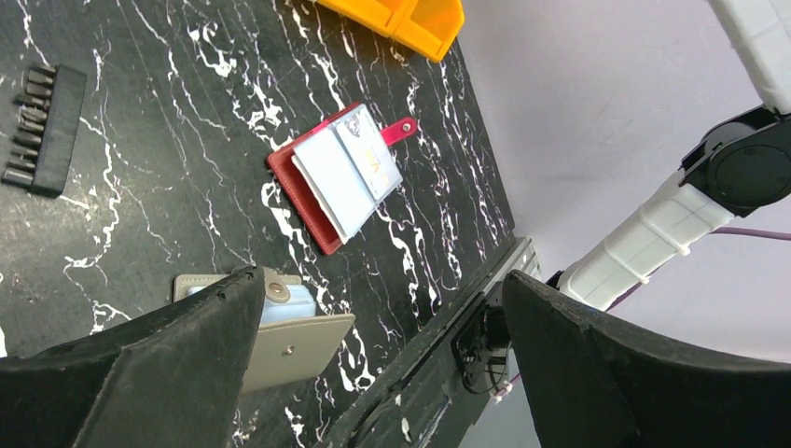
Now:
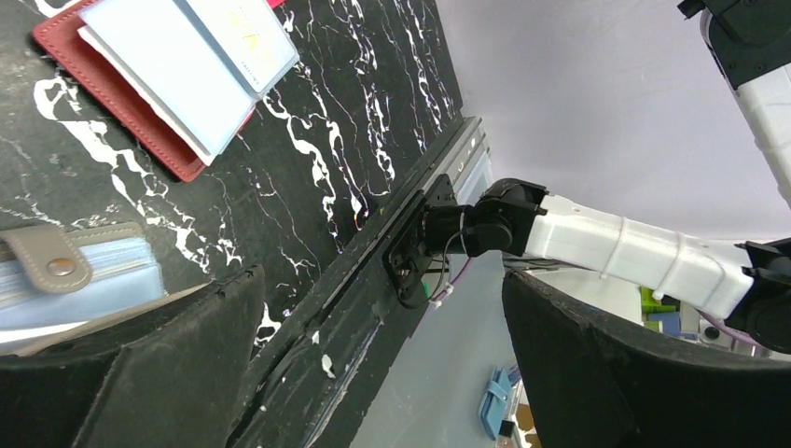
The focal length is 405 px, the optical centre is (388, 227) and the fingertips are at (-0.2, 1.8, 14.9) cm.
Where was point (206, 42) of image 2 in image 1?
[351, 166]
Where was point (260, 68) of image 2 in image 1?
[379, 185]
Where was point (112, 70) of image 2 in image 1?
[302, 180]
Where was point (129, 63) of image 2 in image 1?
[312, 176]
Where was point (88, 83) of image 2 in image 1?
[286, 187]
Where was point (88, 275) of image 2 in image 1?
[288, 296]
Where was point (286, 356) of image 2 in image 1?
[375, 410]
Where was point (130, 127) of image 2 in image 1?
[302, 215]
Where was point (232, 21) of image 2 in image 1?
[366, 155]
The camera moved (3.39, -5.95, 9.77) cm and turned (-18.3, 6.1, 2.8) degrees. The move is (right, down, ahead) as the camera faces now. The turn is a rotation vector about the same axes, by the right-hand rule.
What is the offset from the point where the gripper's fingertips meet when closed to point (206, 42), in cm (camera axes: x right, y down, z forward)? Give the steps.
Same point in image 1: (351, 166)
Lens distortion: small
Without the rotation = (351, 166) rotated by (18.3, -6.1, -2.8) degrees = (293, 23)
Parallax in x = 293 - 206 = 87 px
Pixels from centre = 293 - 388 = -95 px
Depth = (focal length * move right - pixels from centre * move ahead) / parallax = (405 * 3.39 - (-95) * 9.77) / 87 = (1372.95 - (-928.15)) / 87 = 2301.1 / 87 = 26.4 cm
Right of the camera ~ -12.0 cm
Down from the camera ~ -12.3 cm
Offset = (right, down, depth) - fingertips = (-12.0, -12.3, 26.4) - (-0.2, 1.8, 14.9) = (-11.8, -14.1, 11.5) cm
Between the fingers? no
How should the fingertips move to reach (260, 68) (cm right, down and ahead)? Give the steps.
Same point in image 1: (379, 185)
Lens distortion: small
Without the rotation = (379, 185) rotated by (18.3, -6.1, -2.8) degrees = (327, 45)
Parallax in x = 327 - 260 = 67 px
Pixels from centre = 327 - 388 = -61 px
Depth = (focal length * move right - pixels from centre * move ahead) / parallax = (405 * 3.39 - (-61) * 9.77) / 67 = (1372.95 - (-595.97)) / 67 = 1968.92 / 67 = 29.4 cm
Right of the camera ~ -9.3 cm
Down from the camera ~ -11.7 cm
Offset = (right, down, depth) - fingertips = (-9.3, -11.7, 29.4) - (-0.2, 1.8, 14.9) = (-9.1, -13.5, 14.5) cm
Between the fingers? no
